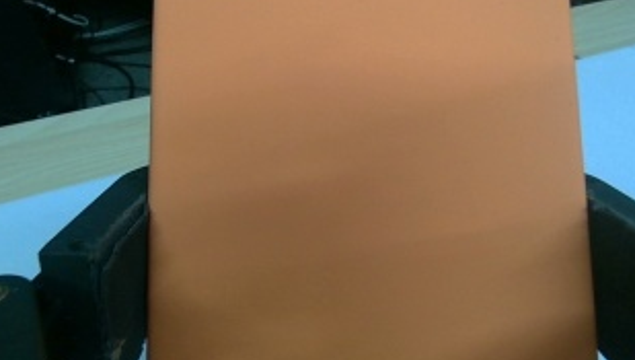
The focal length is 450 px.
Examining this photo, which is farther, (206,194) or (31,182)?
(31,182)

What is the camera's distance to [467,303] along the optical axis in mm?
76

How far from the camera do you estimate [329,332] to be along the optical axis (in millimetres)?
75

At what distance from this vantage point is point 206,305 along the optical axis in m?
0.07

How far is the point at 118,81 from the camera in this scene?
150.5 centimetres

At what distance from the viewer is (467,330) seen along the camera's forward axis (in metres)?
0.08

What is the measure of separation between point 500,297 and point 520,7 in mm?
51

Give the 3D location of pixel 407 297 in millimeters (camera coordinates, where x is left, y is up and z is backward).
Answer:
(-15, -20, -76)

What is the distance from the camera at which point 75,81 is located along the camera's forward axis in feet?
4.90

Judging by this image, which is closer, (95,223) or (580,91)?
(95,223)

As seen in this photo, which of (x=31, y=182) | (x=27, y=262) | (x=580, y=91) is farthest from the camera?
(x=580, y=91)

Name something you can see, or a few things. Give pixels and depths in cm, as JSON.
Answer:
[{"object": "orange block", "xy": [360, 167], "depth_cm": 7.6}]

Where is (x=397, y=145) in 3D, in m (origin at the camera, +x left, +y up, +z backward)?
(-0.014, 0.006, -0.077)

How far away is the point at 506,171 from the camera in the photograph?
0.253 feet

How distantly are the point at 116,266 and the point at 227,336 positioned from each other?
0.02m

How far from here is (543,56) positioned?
78 millimetres

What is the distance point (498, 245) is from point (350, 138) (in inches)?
1.23

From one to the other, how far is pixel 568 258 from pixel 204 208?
63mm
